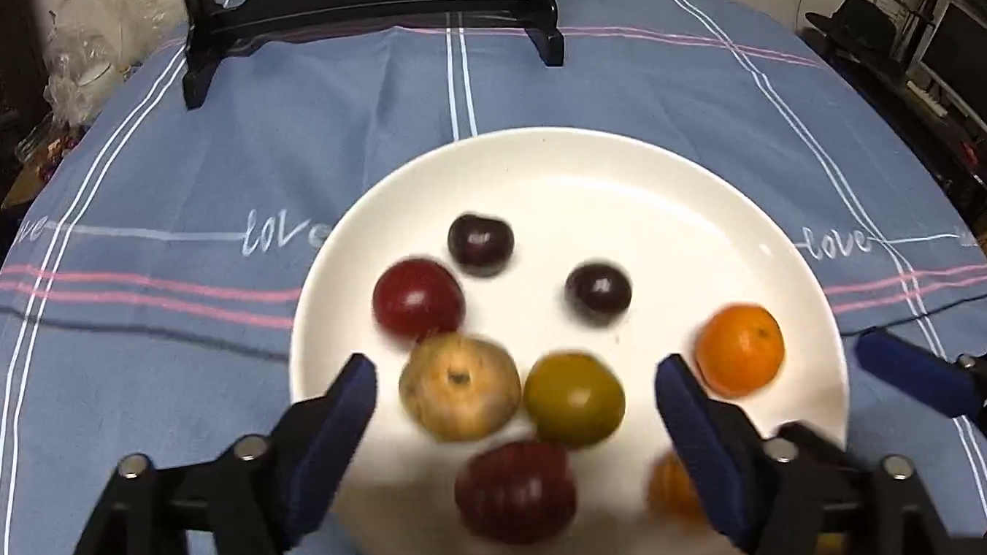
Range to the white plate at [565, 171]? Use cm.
25.6 centimetres
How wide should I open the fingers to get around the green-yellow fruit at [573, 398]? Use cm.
3.7 centimetres
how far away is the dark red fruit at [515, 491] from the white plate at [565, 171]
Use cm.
17.9 centimetres
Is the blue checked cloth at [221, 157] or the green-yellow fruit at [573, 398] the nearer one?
The green-yellow fruit
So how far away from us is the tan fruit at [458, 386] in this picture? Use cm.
15.4 centimetres
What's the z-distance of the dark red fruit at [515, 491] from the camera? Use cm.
12.4 centimetres
